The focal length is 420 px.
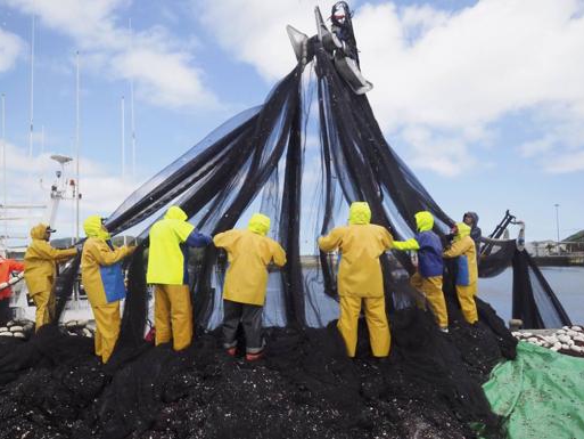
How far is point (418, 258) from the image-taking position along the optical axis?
15.7 ft

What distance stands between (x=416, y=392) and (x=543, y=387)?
1319mm

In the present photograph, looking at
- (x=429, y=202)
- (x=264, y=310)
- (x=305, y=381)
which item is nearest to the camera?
(x=305, y=381)

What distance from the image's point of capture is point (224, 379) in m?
3.54

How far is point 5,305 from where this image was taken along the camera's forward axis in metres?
7.24

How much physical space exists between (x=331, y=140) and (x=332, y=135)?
0.06 metres

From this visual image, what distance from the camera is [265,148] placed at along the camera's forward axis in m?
4.59

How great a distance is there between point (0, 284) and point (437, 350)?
22.9 feet

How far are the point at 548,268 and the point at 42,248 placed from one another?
62.1 m

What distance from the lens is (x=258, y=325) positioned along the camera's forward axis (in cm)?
409

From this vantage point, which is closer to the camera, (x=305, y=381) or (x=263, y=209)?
(x=305, y=381)

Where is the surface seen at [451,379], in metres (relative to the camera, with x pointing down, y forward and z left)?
(1.36, 3.68, -1.36)

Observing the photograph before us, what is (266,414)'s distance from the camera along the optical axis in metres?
3.25

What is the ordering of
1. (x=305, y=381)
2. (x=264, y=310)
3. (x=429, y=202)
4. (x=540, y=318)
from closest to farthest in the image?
1. (x=305, y=381)
2. (x=264, y=310)
3. (x=429, y=202)
4. (x=540, y=318)

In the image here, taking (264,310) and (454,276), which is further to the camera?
(454,276)

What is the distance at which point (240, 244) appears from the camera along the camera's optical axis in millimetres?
4115

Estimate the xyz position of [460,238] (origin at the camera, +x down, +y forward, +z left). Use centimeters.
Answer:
(24, 526, -206)

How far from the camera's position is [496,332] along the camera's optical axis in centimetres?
496

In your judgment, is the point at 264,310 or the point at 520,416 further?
the point at 264,310

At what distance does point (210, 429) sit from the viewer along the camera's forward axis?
313 centimetres

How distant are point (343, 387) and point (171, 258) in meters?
2.00

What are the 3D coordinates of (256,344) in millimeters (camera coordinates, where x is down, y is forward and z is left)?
(1186, 4019, 335)

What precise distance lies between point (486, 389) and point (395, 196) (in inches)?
81.6
